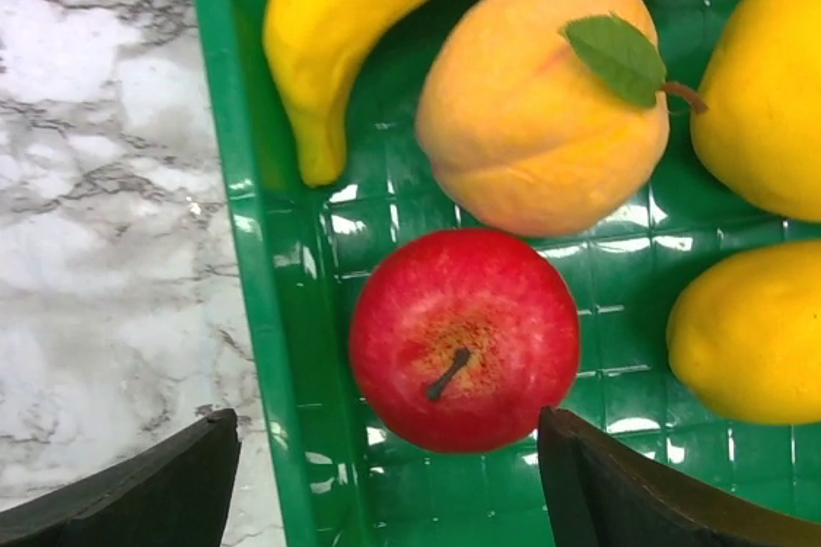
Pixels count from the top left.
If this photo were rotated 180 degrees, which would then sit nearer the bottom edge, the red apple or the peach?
the peach

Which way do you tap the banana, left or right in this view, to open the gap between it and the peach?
left

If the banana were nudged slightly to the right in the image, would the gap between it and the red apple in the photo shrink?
yes

